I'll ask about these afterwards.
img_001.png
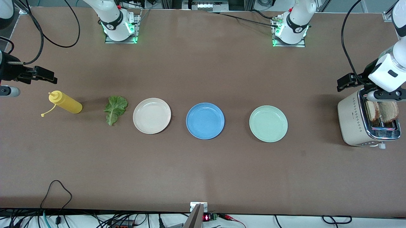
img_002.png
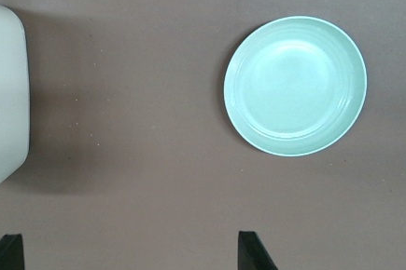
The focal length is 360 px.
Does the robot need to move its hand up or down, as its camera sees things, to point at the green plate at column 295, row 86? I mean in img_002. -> Up.
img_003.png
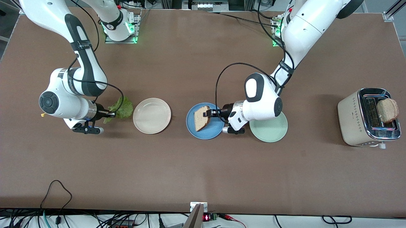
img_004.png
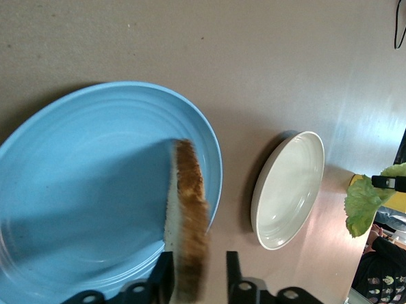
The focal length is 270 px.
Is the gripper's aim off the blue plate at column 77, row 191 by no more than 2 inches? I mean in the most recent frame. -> No.
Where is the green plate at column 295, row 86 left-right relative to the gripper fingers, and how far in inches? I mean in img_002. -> Right by 8.3 inches.
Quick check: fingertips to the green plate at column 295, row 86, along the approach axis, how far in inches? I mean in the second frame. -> 14.3 inches.
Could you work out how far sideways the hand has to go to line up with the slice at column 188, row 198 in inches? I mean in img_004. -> Left by 0.3 inches.
